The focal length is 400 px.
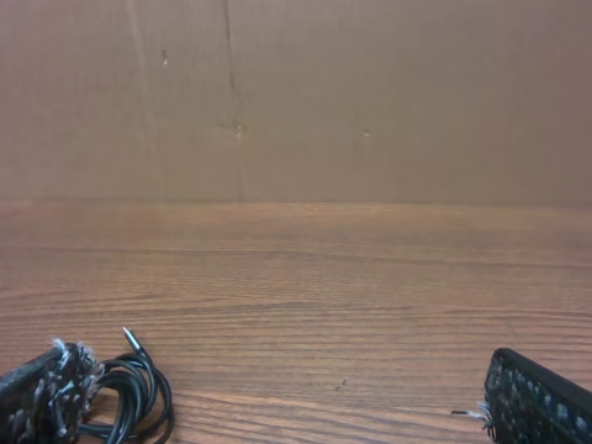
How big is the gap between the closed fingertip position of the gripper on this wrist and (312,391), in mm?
234

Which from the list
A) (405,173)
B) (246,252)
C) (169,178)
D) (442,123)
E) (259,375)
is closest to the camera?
(259,375)

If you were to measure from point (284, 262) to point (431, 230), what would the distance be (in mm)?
204

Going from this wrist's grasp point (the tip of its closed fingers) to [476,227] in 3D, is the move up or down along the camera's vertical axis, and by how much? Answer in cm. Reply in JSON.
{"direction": "up", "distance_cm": 2.7}

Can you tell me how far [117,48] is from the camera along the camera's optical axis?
1.885 ft

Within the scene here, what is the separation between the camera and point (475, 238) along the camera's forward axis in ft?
1.66

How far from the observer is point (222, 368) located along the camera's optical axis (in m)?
0.33

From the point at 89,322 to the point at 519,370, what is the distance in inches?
15.88

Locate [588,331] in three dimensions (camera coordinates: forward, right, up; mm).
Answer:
(353, 259, -96)

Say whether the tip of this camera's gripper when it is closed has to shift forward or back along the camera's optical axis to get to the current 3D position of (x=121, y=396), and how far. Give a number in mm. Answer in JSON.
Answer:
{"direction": "forward", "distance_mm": 183}

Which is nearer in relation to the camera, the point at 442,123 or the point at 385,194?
the point at 442,123

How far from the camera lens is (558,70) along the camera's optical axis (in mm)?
514

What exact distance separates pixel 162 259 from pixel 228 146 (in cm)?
21.3

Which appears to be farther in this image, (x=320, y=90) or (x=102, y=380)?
(x=320, y=90)

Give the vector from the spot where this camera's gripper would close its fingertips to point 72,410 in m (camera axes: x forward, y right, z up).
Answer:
(-0.011, -0.046, -0.005)

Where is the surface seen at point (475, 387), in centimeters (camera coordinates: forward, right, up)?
(30.4, 13.6, -12.6)

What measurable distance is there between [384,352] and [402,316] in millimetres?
52

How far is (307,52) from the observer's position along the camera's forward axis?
21.46 inches

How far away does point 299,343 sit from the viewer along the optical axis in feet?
1.17

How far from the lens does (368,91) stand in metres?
0.56

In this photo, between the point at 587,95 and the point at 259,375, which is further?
the point at 587,95

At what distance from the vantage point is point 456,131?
56.3 centimetres

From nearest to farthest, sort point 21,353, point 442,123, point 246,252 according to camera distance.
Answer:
point 21,353 < point 246,252 < point 442,123

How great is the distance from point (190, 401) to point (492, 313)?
0.925 feet

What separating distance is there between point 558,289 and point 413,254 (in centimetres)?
14.9

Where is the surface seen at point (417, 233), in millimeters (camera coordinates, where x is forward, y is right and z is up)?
(526, 159, -15)

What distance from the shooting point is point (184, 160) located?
636mm
